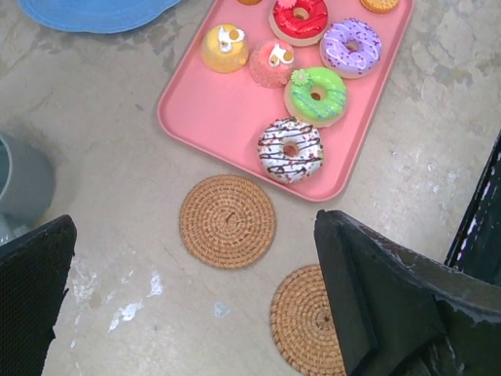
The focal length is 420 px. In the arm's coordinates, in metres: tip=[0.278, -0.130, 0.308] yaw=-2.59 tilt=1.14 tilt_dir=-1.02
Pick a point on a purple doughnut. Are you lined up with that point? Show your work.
Purple doughnut: pixel (352, 63)
Where the gripper would land if lowered straight down: (212, 264)
Gap right in the picture ≈ 0.154 m
Gap up in the picture ≈ 0.212 m
Picture right, in the arm's axes = (cos(yaw), sin(yaw)) = (cos(-2.59), sin(-2.59)) = (-0.852, -0.524)
Picture up, in the arm's axes = (-sin(yaw), cos(yaw)) = (0.524, -0.852)
Move = gap right × picture right + gap up × picture up = 0.154 × (-0.852, -0.524) + 0.212 × (0.524, -0.852) = (-0.020, -0.261) m
Target = tip + move = (0.278, -0.130) + (-0.020, -0.261) = (0.258, -0.391) m
Length of the move = √((-0.020)² + (-0.261)²) = 0.262 m
Lined up (within 0.02 m)? 0.262 ≥ 0.02, so no
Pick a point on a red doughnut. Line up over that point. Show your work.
Red doughnut: pixel (301, 27)
Where the gripper would land if lowered straight down: (212, 264)
Gap right in the picture ≈ 0.099 m
Gap up in the picture ≈ 0.257 m
Picture right, in the arm's axes = (cos(yaw), sin(yaw)) = (cos(-2.59), sin(-2.59)) = (-0.852, -0.524)
Picture up, in the arm's axes = (-sin(yaw), cos(yaw)) = (0.524, -0.852)
Move = gap right × picture right + gap up × picture up = 0.099 × (-0.852, -0.524) + 0.257 × (0.524, -0.852) = (0.050, -0.271) m
Target = tip + move = (0.278, -0.130) + (0.050, -0.271) = (0.328, -0.401) m
Length of the move = √(0.050² + (-0.271)²) = 0.276 m
Lined up before the move (within 0.02 m)? 0.276 ≥ 0.02, so no
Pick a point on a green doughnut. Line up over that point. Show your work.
Green doughnut: pixel (315, 91)
Where the gripper would land if lowered straight down: (212, 264)
Gap right in the picture ≈ 0.113 m
Gap up in the picture ≈ 0.183 m
Picture right, in the arm's axes = (cos(yaw), sin(yaw)) = (cos(-2.59), sin(-2.59)) = (-0.852, -0.524)
Picture up, in the arm's axes = (-sin(yaw), cos(yaw)) = (0.524, -0.852)
Move = gap right × picture right + gap up × picture up = 0.113 × (-0.852, -0.524) + 0.183 × (0.524, -0.852) = (0.000, -0.215) m
Target = tip + move = (0.278, -0.130) + (0.000, -0.215) = (0.278, -0.345) m
Length of the move = √(0.000² + (-0.215)²) = 0.215 m
Lined up before the move (within 0.02 m)? 0.215 ≥ 0.02, so no
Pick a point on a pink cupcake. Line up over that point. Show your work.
Pink cupcake: pixel (272, 66)
Where the gripper would land if lowered straight down: (212, 264)
Gap right in the picture ≈ 0.065 m
Gap up in the picture ≈ 0.207 m
Picture right, in the arm's axes = (cos(yaw), sin(yaw)) = (cos(-2.59), sin(-2.59)) = (-0.852, -0.524)
Picture up, in the arm's axes = (-sin(yaw), cos(yaw)) = (0.524, -0.852)
Move = gap right × picture right + gap up × picture up = 0.065 × (-0.852, -0.524) + 0.207 × (0.524, -0.852) = (0.053, -0.210) m
Target = tip + move = (0.278, -0.130) + (0.053, -0.210) = (0.331, -0.340) m
Length of the move = √(0.053² + (-0.210)²) = 0.217 m
Lined up before the move (within 0.02 m)? 0.217 ≥ 0.02, so no
